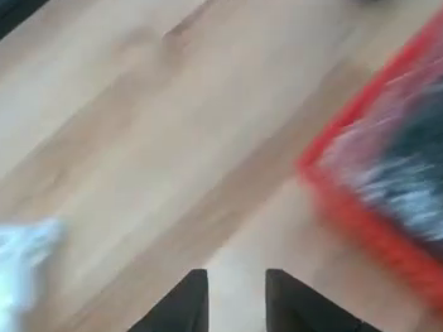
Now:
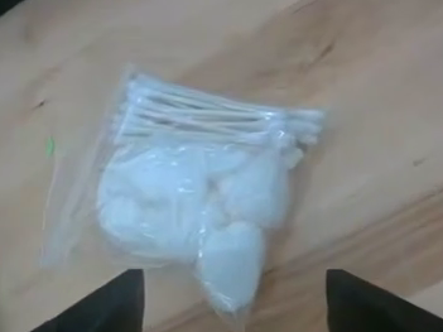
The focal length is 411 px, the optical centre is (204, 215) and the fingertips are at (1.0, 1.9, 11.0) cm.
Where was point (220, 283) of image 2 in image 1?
out of view
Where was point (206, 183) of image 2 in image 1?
out of view
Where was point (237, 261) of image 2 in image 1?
out of view
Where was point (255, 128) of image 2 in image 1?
[2, 245]
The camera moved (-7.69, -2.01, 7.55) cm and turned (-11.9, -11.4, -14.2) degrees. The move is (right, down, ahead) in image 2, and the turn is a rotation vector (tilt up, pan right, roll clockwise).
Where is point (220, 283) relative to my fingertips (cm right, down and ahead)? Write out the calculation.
Same point in image 1: out of view, so can't triangulate
Depth: about 14.1 cm
Right of the camera = (x - centre x) * depth / focal length = (220 - 204) * 14.1 / 411 = 0.5 cm
Down from the camera = (y - centre y) * depth / focal length = (283 - 215) * 14.1 / 411 = 2.3 cm
Offset = (right, down, depth) - fingertips = (0.5, 2.3, 14.1) - (1.0, 1.9, 11.0) = (-0.5, 0.4, 3.1) cm
Between the fingers? no
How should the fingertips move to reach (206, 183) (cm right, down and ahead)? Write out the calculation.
Same point in image 1: out of view, so can't triangulate
Depth: about 15.0 cm
Right of the camera = (x - centre x) * depth / focal length = (206 - 204) * 15.0 / 411 = 0.1 cm
Down from the camera = (y - centre y) * depth / focal length = (183 - 215) * 15.0 / 411 = -1.2 cm
Offset = (right, down, depth) - fingertips = (0.1, -1.2, 15.0) - (1.0, 1.9, 11.0) = (-0.9, -3.1, 4.0) cm
Between the fingers? no
